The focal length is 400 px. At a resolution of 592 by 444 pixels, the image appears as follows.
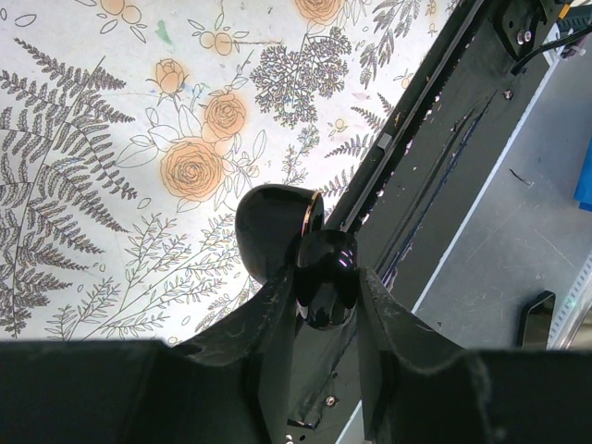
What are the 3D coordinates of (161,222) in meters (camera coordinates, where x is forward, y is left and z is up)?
(0.262, 0.085, 0.000)

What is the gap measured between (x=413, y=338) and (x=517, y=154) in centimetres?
42.4

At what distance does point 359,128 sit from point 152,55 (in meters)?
0.157

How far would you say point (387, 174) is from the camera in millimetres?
345

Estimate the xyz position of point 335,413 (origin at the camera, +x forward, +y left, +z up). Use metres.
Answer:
(0.387, -0.039, -0.189)

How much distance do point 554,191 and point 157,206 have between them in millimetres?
486

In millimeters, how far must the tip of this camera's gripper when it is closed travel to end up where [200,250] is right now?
151

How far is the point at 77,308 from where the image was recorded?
0.251 meters

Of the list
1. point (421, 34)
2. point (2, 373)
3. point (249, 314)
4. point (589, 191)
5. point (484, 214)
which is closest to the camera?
point (2, 373)

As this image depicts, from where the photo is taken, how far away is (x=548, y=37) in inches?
15.68

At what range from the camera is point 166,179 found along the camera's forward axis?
256 mm

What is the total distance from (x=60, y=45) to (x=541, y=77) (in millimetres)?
439

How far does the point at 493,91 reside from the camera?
0.378 meters

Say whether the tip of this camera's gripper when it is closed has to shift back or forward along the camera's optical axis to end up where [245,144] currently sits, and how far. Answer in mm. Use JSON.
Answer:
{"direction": "forward", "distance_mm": 125}

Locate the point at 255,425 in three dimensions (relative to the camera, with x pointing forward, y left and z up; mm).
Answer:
(68, 7, -35)

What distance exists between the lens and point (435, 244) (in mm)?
397

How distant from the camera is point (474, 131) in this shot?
1.251ft

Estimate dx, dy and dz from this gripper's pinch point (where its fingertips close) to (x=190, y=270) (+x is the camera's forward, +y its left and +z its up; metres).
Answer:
(0.131, 0.083, -0.013)

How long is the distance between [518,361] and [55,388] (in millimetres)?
38

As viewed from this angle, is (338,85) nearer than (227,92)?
No

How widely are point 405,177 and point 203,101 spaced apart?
19.0cm

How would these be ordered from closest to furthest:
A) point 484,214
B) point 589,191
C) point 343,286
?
point 343,286, point 484,214, point 589,191

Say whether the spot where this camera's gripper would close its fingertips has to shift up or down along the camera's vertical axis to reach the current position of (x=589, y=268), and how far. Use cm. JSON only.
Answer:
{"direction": "down", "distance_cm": 5.8}

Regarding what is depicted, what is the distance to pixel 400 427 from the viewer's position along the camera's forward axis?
0.191 ft

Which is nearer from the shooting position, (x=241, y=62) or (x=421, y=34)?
(x=241, y=62)

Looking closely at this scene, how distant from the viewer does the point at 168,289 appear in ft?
0.905

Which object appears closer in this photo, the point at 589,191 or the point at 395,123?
the point at 395,123
